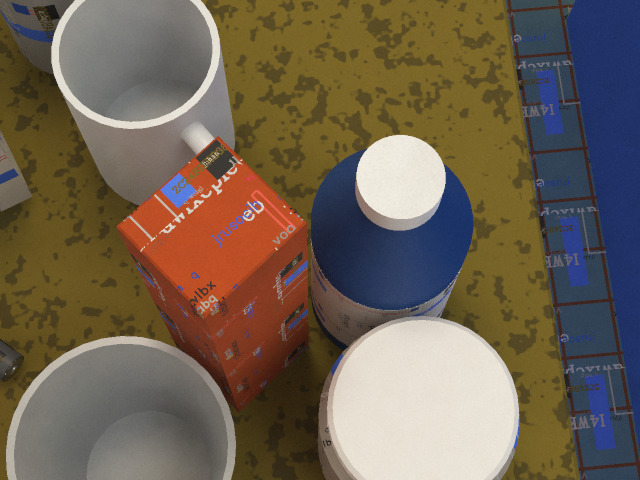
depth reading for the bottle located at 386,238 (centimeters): 43.7
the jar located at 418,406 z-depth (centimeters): 46.0
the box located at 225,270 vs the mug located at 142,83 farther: mug
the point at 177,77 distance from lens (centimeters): 59.8
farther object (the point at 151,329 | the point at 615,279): point at 615,279
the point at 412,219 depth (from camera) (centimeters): 41.8
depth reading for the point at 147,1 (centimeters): 52.5
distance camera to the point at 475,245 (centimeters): 58.3
